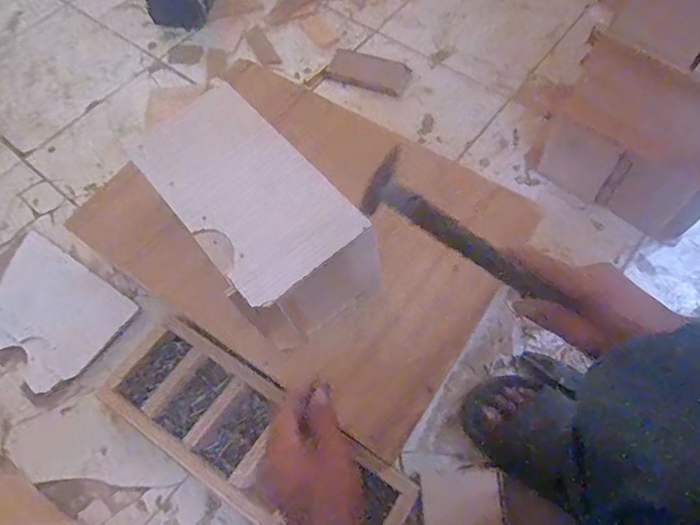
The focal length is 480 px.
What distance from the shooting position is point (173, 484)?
1.964ft

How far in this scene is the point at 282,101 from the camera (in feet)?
2.271

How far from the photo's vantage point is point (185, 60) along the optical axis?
3.022ft

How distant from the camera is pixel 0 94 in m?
0.921

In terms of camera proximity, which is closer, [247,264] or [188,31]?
[247,264]

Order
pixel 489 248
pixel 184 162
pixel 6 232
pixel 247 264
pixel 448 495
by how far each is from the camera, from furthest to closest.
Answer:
pixel 6 232
pixel 448 495
pixel 184 162
pixel 247 264
pixel 489 248

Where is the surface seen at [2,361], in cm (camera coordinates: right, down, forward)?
(-47.4, 13.5, 68.7)

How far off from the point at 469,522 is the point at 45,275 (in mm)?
670

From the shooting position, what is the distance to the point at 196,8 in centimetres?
91.6

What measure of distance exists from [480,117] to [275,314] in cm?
51.4

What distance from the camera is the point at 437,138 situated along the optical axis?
79.3 centimetres

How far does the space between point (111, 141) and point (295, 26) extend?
0.405 m

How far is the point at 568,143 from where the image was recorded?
0.674 m

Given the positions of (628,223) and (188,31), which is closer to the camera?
(628,223)

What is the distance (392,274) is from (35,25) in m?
0.945

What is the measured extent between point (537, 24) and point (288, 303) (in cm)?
73.5

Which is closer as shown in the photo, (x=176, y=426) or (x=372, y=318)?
(x=372, y=318)

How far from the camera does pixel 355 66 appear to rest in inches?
33.82

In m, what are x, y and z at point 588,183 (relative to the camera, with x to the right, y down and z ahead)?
(0.360, -0.119, 0.691)

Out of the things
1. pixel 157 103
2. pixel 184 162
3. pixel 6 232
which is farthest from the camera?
pixel 157 103

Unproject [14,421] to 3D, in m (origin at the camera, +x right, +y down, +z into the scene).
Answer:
(-0.430, 0.206, 0.646)

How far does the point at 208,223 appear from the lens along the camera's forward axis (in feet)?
1.475

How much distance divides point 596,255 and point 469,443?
33.0cm
